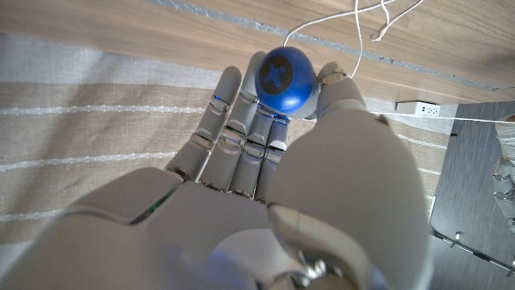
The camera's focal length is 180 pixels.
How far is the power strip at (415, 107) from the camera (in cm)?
64.7
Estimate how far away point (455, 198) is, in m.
1.62
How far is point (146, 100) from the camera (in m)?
0.42
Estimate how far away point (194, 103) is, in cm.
45.6
